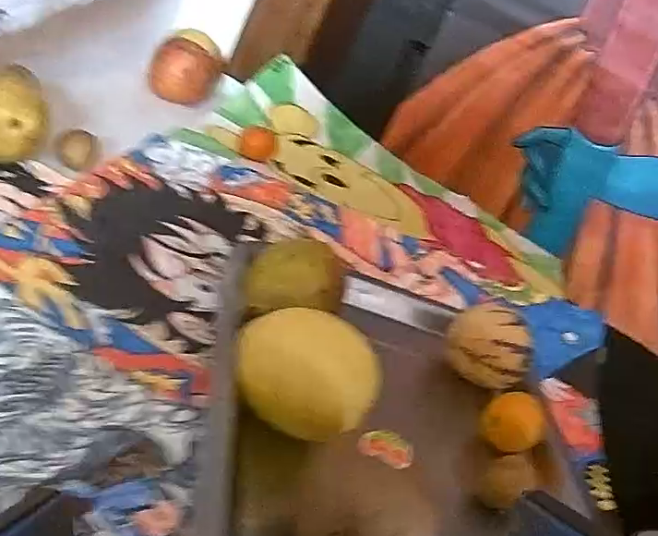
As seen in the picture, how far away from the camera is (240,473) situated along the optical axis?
259 mm

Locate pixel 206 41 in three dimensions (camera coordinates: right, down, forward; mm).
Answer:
(-121, -232, 662)

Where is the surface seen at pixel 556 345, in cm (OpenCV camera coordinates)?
(16.5, 5.3, 47.4)

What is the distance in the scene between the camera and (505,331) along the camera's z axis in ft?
1.264

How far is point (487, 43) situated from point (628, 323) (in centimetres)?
45.1

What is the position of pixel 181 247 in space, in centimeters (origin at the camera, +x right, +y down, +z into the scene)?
(-8.6, -1.3, 39.7)

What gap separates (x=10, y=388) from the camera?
0.234 metres

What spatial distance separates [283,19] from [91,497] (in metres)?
0.590

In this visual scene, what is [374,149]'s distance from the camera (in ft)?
2.360

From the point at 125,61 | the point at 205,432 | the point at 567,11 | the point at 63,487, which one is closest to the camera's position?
the point at 63,487

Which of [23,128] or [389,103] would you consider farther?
[389,103]

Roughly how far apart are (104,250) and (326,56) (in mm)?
635

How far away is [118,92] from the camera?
0.576m

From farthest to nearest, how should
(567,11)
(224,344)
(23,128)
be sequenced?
(567,11), (23,128), (224,344)

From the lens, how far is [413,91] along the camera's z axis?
2.971 feet

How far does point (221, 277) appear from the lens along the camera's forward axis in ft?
1.231

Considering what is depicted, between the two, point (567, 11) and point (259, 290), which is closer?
point (259, 290)

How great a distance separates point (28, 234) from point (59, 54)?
260mm

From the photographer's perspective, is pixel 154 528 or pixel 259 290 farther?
pixel 259 290

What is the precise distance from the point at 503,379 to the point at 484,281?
123 mm

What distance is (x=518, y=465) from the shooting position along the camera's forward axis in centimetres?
31.2

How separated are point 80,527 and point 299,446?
0.379ft

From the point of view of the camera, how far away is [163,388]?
0.930ft
